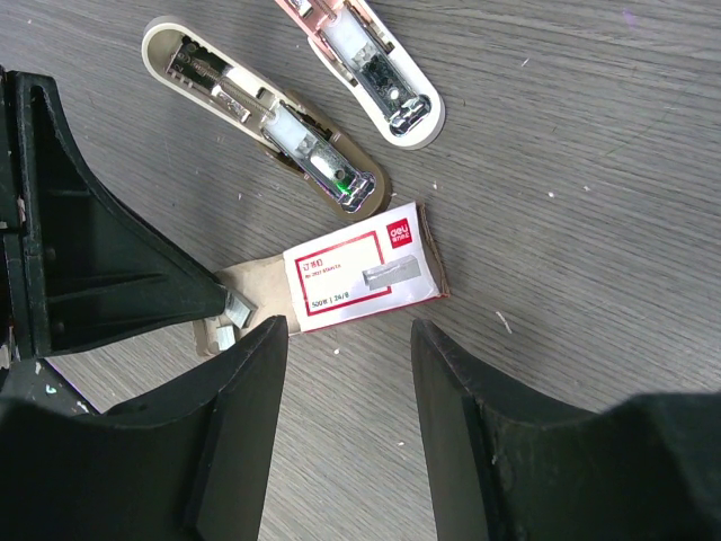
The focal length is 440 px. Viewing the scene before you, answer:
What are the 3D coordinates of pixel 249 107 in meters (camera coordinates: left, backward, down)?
(0.045, -0.188, -0.072)

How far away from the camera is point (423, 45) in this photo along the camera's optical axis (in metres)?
0.18

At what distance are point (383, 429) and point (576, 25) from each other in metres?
0.18

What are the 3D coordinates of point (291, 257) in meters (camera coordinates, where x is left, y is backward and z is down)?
(0.029, -0.202, -0.008)

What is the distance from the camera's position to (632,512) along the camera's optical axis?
0.127 ft

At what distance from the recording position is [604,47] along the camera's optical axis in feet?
0.50

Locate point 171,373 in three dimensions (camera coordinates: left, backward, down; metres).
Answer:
(0.107, -0.257, 0.057)

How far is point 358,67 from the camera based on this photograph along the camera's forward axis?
18.0 centimetres

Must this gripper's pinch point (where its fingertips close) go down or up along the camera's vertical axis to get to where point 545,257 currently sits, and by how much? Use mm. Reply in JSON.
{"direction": "up", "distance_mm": 25}

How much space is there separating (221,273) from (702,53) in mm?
217

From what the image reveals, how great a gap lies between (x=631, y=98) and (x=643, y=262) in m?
0.06

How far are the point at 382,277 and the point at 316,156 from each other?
6.0 centimetres

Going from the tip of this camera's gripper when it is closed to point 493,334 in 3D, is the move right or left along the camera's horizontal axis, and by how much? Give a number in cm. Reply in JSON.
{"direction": "right", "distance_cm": 5.7}

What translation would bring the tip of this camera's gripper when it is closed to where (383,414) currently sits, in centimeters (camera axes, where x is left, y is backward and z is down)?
(-1.5, -4.6, 4.3)

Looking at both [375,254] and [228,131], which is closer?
[375,254]

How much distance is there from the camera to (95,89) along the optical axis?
28.3cm

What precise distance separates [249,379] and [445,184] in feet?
0.39

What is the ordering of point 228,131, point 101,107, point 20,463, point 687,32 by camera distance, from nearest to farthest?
point 20,463 → point 687,32 → point 228,131 → point 101,107

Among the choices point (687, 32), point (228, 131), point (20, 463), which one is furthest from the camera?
point (228, 131)

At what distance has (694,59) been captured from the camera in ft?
0.47

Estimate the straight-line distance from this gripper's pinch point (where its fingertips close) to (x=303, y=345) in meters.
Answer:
0.07

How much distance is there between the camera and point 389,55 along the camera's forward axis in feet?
0.59

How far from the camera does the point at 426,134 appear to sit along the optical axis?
0.574 ft

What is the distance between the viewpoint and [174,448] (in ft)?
0.19

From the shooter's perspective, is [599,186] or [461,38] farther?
[461,38]

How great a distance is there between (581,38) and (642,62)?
0.02m

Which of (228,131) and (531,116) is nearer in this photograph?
(531,116)
